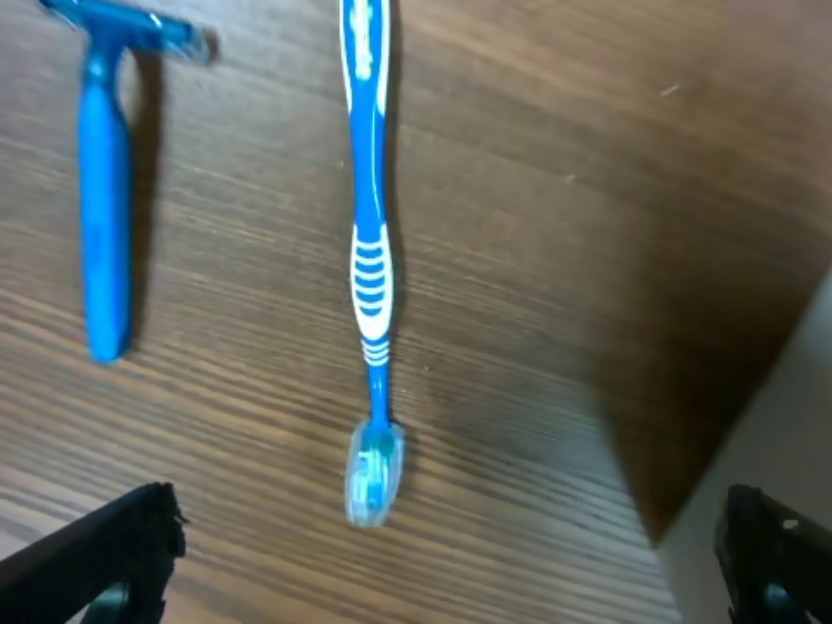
tcp to the blue razor located at x=122, y=26 along the approach axis, how far
(in millimetres) Return JSON.
Answer: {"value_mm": 95}
left/right + up/down from the gripper axis to the blue razor located at x=122, y=26
(in millimetres) Return JSON. Positive means left and up.
Answer: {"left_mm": 86, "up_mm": 76}
For alignment with the blue toothbrush located at x=375, y=461, would you move the gripper left or right? Return JSON.
Answer: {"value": "left"}
What's the approach-axis offset to the blue toothbrush located at x=375, y=461 from the fingertips, in millimetres? Return JSON.
Answer: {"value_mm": 83}
